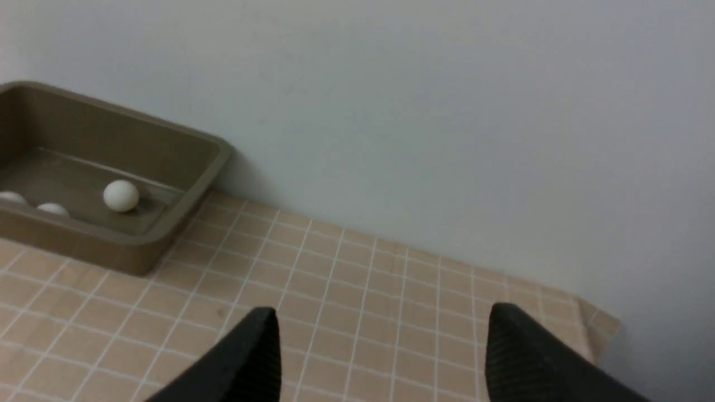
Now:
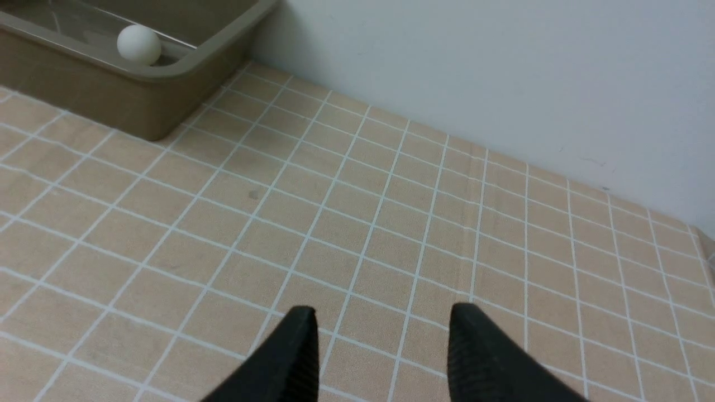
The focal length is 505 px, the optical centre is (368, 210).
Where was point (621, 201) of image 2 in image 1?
[515, 280]
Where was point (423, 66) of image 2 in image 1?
[350, 190]
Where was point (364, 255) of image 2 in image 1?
[310, 353]
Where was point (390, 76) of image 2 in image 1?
[325, 197]
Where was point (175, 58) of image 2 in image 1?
[153, 201]
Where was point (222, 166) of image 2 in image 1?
[195, 291]
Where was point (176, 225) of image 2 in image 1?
[164, 346]
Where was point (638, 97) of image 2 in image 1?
[511, 206]
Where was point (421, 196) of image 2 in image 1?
[354, 296]
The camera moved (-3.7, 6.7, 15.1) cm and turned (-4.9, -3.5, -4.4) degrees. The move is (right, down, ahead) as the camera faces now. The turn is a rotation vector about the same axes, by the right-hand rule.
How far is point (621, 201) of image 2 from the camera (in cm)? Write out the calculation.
Match in image 1: (515, 280)
Lens distortion: small
Without the rotation = (515, 280) rotated by (4.9, 3.5, 4.4) degrees = (543, 250)
Parallax in x = 543 − 621 = -78 px
Pixels from centre = 543 − 368 = 175 px
Depth = (focal length × move right − pixels from centre × move ahead) ÷ parallax = (505 × (-3.7) − 175 × 15.1) ÷ (-78) = (-1868.5 − 2642.5) ÷ (-78) = -4511 ÷ (-78) = 57.8 cm
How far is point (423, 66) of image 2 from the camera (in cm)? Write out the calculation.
Match in image 1: (350, 190)
Lens distortion: small
Without the rotation = (350, 190) rotated by (4.9, 3.5, 4.4) degrees = (384, 146)
Parallax in y = 146 − 66 = 80 px
Pixels from centre = 146 − 210 = -64 px
Depth = (focal length × move down − pixels from centre × move ahead) ÷ parallax = (505 × 6.7 − (-64) × 15.1) ÷ 80 = (3383.5 − (-966.4)) ÷ 80 = 4349.9 ÷ 80 = 54.4 cm
